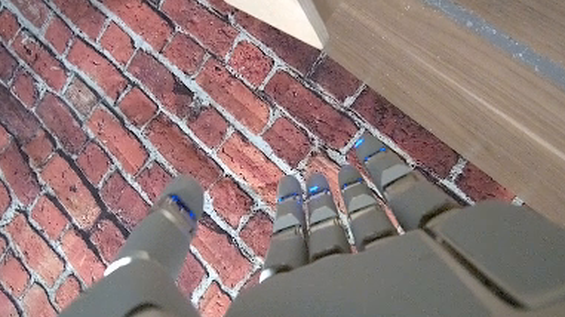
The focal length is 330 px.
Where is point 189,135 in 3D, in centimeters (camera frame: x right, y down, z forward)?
(-18.2, -4.0, 63.8)

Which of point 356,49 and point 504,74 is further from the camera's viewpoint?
point 356,49

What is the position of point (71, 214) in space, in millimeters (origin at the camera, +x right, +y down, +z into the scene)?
(-429, 104, 658)

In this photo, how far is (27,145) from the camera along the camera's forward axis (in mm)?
731

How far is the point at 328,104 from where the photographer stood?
580 millimetres

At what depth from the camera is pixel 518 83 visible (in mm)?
302

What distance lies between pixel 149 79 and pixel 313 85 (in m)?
0.35

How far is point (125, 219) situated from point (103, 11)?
1.443 ft

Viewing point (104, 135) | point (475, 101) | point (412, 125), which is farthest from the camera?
point (104, 135)

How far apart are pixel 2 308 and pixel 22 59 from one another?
517 mm

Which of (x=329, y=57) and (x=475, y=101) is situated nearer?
(x=475, y=101)

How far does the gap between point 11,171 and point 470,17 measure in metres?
0.89

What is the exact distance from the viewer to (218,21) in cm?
66.4

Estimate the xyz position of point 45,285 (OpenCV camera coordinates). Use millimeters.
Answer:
(-479, 235, 646)

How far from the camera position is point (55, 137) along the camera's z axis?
71.9 cm

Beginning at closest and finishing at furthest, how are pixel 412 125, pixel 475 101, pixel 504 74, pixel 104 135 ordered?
pixel 504 74 → pixel 475 101 → pixel 412 125 → pixel 104 135

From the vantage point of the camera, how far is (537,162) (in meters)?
0.38

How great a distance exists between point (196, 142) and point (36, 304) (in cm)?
44.5

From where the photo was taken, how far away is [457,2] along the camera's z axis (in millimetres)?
280

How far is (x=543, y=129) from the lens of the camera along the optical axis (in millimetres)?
326

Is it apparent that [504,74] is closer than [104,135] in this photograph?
Yes

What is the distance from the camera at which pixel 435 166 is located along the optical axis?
1.705ft

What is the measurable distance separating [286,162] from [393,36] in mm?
260
